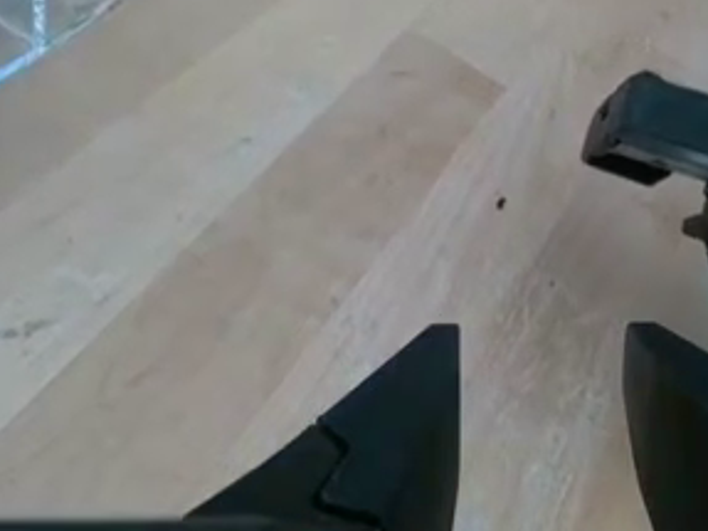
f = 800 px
depth reading for the point at (371, 435) - 74 mm
depth reading for the point at (77, 216) - 244 mm
lens-to-point at (432, 144) distance - 295 mm
the point at (349, 314) distance to camera - 246 mm
camera depth of the point at (6, 28) - 267 mm
measured depth of the point at (610, 243) - 290 mm
the point at (531, 322) z-depth - 262 mm
